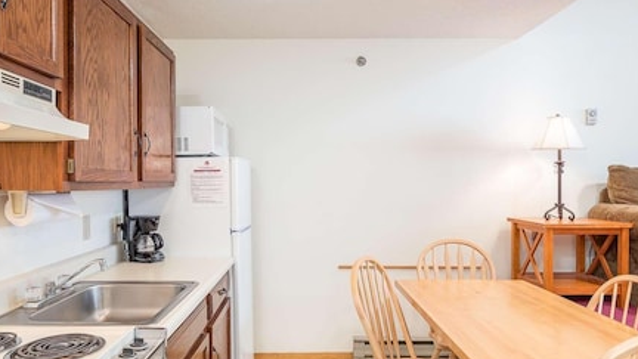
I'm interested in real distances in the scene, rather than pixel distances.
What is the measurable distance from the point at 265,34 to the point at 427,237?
1860mm

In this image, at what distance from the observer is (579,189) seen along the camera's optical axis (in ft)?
11.5

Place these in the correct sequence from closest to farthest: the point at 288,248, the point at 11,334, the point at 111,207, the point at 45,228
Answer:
the point at 11,334, the point at 45,228, the point at 111,207, the point at 288,248

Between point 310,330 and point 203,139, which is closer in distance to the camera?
point 203,139

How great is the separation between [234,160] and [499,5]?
5.82 feet

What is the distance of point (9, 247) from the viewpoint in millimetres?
1751

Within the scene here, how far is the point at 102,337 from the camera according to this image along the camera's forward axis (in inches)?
53.8

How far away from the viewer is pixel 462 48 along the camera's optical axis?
345 cm

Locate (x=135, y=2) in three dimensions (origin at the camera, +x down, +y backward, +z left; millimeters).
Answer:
(-991, -2677, 1030)

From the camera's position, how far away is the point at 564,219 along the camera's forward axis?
133 inches

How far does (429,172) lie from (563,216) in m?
1.05

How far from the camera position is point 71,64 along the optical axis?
5.23 ft

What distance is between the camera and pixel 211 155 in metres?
2.87

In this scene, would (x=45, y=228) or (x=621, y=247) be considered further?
(x=621, y=247)

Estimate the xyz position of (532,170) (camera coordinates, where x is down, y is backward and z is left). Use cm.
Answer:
(-6, -348, -158)

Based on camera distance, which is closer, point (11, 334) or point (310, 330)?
point (11, 334)

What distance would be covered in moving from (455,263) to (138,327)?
8.19 ft

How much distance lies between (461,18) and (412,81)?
602 mm

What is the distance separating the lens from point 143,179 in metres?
2.24

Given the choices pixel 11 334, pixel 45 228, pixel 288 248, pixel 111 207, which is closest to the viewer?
pixel 11 334

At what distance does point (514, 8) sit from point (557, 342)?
201 centimetres

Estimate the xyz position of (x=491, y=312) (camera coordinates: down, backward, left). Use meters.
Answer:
(0.55, -1.91, -0.71)

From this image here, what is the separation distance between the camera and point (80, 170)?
1.63 metres
